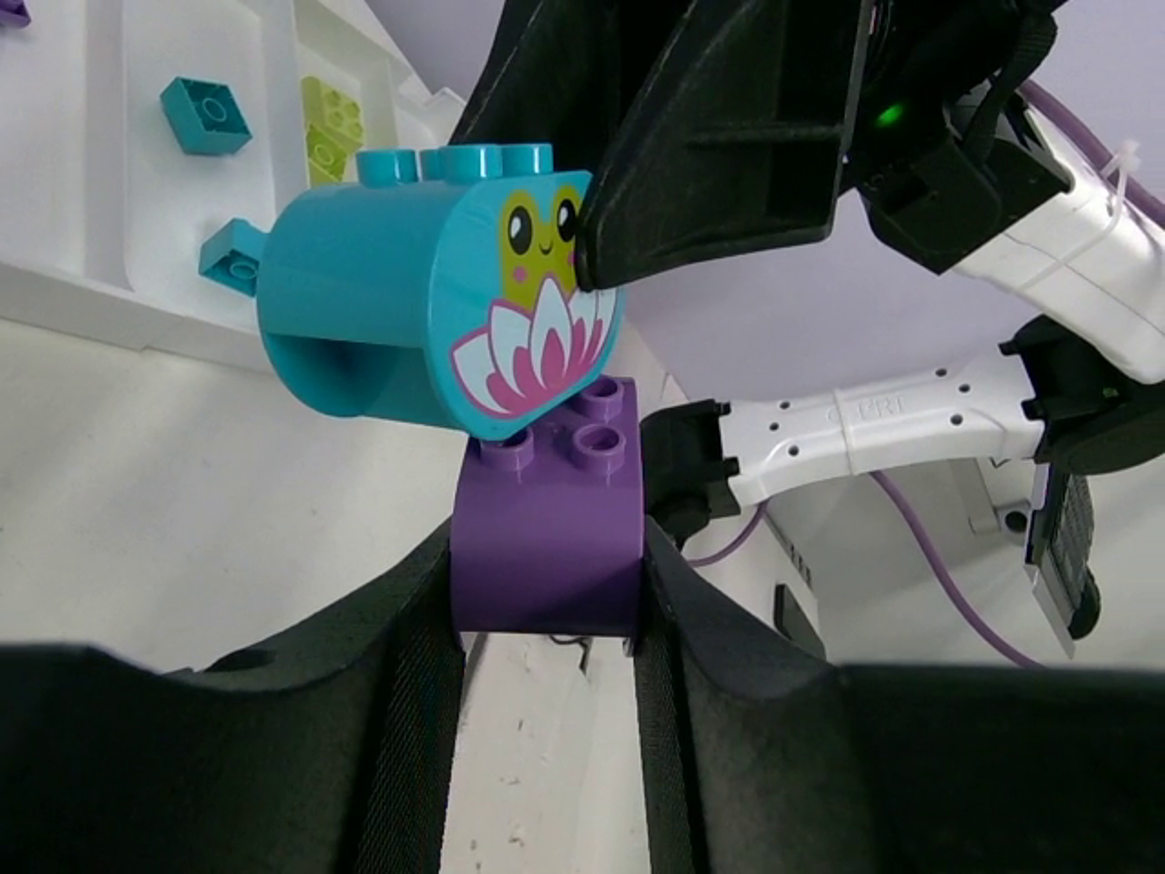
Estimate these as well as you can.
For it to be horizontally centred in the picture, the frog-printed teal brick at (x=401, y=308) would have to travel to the right.
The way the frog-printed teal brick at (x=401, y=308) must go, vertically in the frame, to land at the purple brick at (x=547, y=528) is down.
